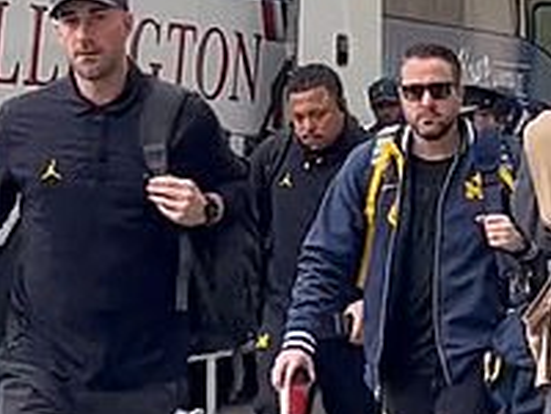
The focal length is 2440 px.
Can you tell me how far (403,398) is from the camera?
7.14 meters

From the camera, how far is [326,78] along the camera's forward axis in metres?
8.61

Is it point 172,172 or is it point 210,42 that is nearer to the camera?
point 172,172

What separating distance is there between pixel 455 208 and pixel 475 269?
20 centimetres

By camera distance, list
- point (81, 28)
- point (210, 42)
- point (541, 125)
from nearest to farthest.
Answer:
point (541, 125) → point (81, 28) → point (210, 42)

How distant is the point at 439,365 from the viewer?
7032 millimetres

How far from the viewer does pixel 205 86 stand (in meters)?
12.5

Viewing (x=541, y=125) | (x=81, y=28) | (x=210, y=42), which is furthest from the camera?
(x=210, y=42)

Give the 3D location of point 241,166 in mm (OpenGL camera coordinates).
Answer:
(-91, 106, -6468)

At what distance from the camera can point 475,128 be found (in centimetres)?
740

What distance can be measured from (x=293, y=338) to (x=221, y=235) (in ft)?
1.47

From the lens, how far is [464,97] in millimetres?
7687

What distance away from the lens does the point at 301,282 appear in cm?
703

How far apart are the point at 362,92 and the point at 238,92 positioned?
4.14 ft

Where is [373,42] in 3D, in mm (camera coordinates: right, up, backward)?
(567, 950, -14163)

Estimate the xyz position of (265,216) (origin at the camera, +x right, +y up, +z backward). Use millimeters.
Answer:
(-35, -35, -8869)

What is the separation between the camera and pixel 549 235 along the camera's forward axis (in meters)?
5.11

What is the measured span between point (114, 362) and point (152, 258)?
0.93ft

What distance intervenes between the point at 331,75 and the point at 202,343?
2.46 metres

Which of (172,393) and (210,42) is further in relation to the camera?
(210,42)

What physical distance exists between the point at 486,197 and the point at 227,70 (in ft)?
18.8

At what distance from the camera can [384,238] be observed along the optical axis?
280 inches

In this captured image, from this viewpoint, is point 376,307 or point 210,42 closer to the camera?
point 376,307
